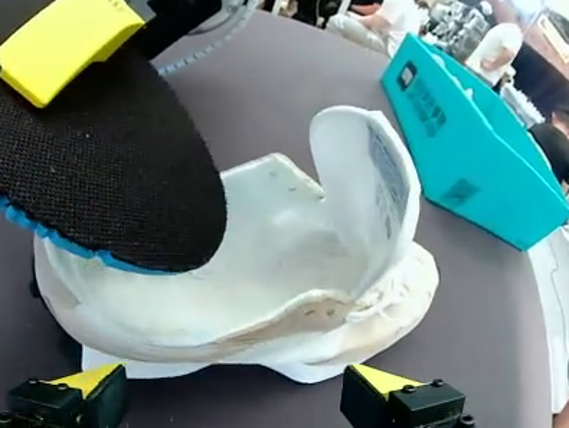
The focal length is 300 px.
Along the viewing direction, how far away is point column 131, row 314? A rough figure will do. 4 inches
Tell me the distance from the camera to the insole at column 58, row 134. A rough figure will do. 2 inches
Need depth of point column 339, row 71 from the camera. A rough figure will do. 22 inches
Are the camera and point column 0, row 274 separated by more than 4.8 inches? (yes/no) yes
In terms of distance from the camera, by what margin does point column 241, row 157 exceed point column 389, row 388? A rough figure will do. 9 inches
Who's farther from the camera here, point column 134, row 415 or point column 97, row 300? point column 134, row 415
Estimate the true distance between point column 131, row 314 and the insole at column 58, row 134. A rough figure will do. 3 inches
